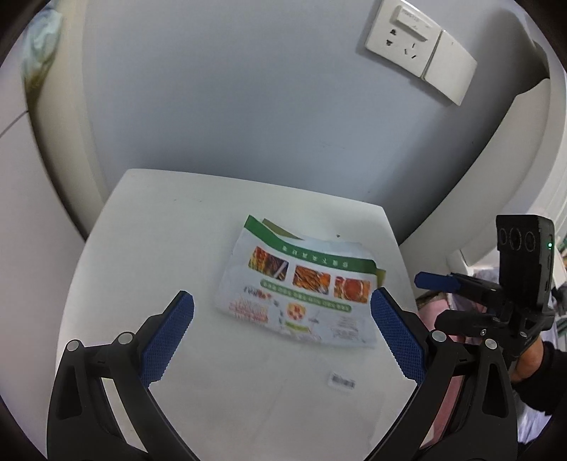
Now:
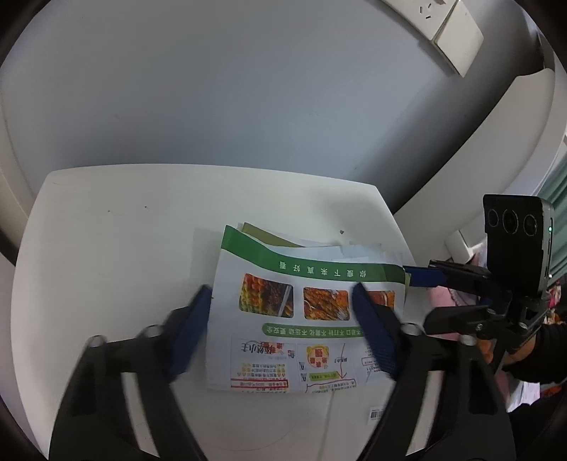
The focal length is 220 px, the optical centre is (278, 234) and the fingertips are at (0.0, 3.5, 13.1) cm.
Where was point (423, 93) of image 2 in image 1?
[421, 124]
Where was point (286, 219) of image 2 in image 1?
[294, 220]
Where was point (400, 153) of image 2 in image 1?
[408, 179]
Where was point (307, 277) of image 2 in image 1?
[301, 259]
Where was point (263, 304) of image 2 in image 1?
[265, 267]
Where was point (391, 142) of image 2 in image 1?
[397, 169]
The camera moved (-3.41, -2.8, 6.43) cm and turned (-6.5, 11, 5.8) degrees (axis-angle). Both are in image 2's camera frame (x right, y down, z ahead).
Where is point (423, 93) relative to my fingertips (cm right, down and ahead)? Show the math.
In image 1: (421, 124)
Lens distortion: too large to triangulate
Depth ≈ 17.5 cm
Right of the camera ≈ 17.0 cm
Down from the camera ≈ -16.5 cm
Offset = (right, down, depth) - fingertips = (17.0, -16.5, 17.5) - (0.0, 3.5, 13.1) = (17.0, -20.0, 4.4) cm
Is that point where the fingertips would close? no
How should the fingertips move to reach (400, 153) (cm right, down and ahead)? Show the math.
In image 1: (408, 179)
Lens distortion: large, but it mostly cancels out here
Without the rotation = (408, 179) rotated by (6.5, -11, -5.8) degrees = (353, 147)
Shift in x = 353 - 400 = -47 px
Pixels from centre = 353 - 278 = 75 px
Depth = (focal length · move right - pixels from centre · move ahead) / shift = (220 · (-3.41) - 75 · 6.43) / (-47) = (-750.2 - 482.25) / (-47) = -1232.45 / (-47) = 26.2 cm
Right of the camera ≈ 17.4 cm
Down from the camera ≈ -11.4 cm
Offset = (right, down, depth) - fingertips = (17.4, -11.4, 26.2) - (0.0, 3.5, 13.1) = (17.4, -14.9, 13.1) cm
Is that point where the fingertips would close? no
